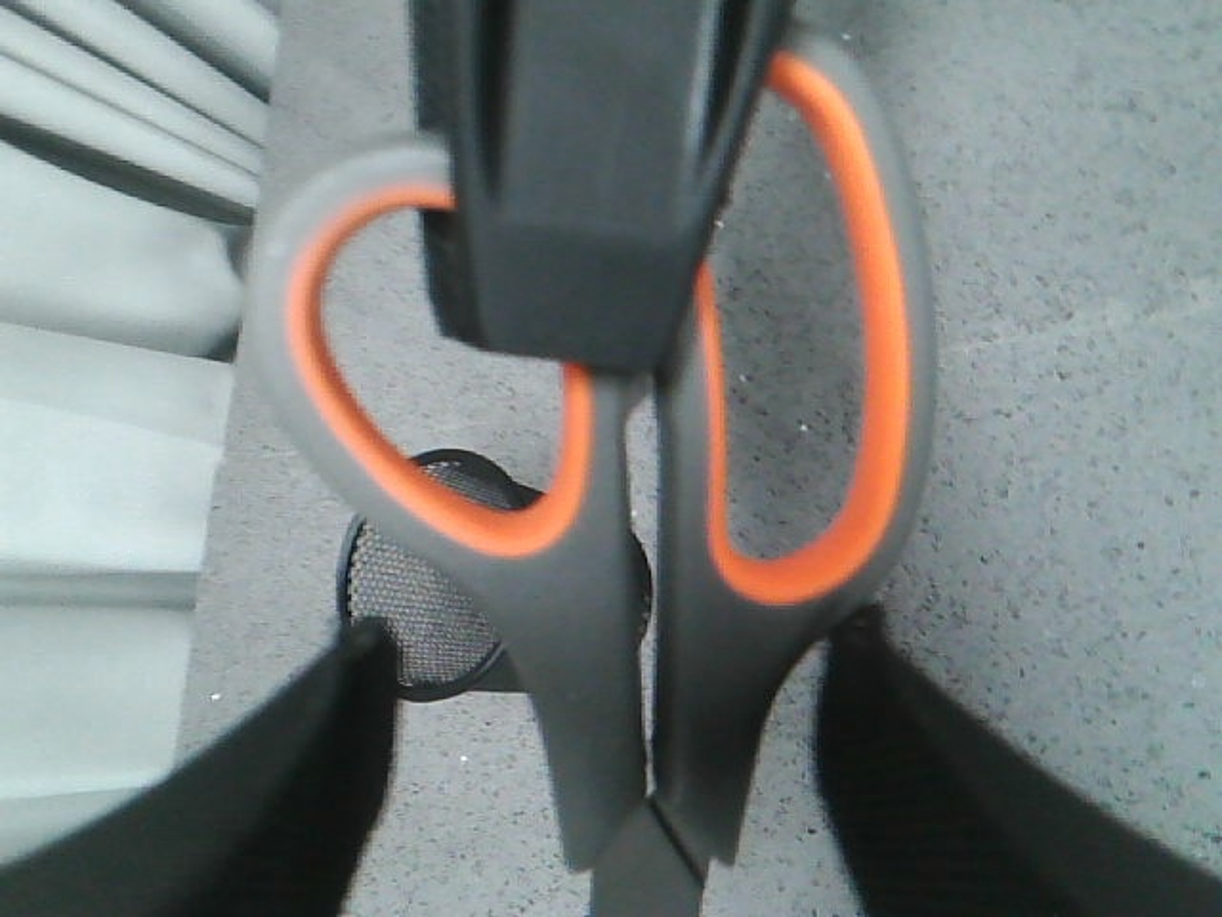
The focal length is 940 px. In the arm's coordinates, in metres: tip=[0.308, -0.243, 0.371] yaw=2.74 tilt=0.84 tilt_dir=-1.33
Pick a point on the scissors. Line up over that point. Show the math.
Scissors: pixel (631, 575)
Going straight down, the gripper lands at: (609, 688)
Gap right in the image: about 0.004 m
Gap up in the image: about 0.014 m
Image right, in the arm's axes = (cos(yaw), sin(yaw)) = (cos(2.74), sin(2.74)) = (-0.920, 0.391)
Image up, in the arm's axes = (-sin(yaw), cos(yaw)) = (-0.391, -0.920)
Move = gap right * image right + gap up * image up = 0.004 * (-0.920, 0.391) + 0.014 * (-0.391, -0.920) = (-0.009, -0.011) m
Target = tip + move = (0.308, -0.243) + (-0.009, -0.011) = (0.299, -0.254) m
Distance to move = sqrt((-0.009)^2 + (-0.011)^2) = 0.014 m
Lined up already (within 0.02 m)? 0.014 < 0.02, so yes
